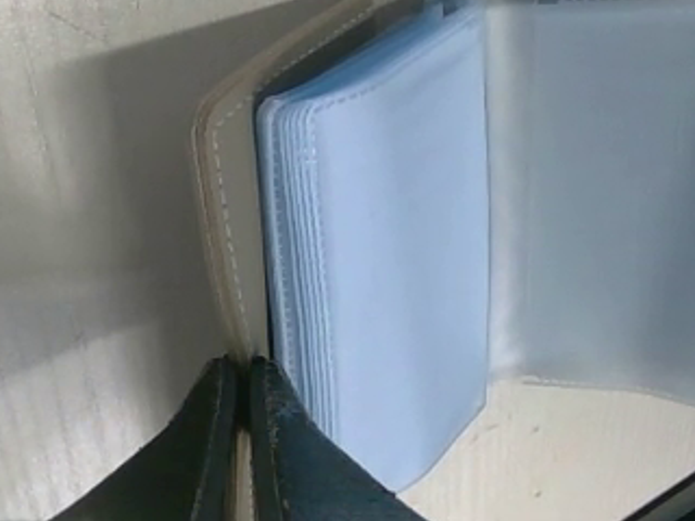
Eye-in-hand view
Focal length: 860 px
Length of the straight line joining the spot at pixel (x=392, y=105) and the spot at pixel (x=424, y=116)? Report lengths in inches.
0.4 in.
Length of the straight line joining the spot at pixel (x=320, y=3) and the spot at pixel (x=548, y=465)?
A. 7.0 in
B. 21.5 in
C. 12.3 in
A
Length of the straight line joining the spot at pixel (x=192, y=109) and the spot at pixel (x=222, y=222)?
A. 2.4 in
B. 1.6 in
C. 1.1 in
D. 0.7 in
C
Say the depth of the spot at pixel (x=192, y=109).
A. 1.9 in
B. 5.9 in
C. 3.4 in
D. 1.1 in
B
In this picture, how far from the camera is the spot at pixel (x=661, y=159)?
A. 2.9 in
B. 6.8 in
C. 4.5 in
B
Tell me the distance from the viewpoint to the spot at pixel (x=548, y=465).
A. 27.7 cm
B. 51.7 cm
A
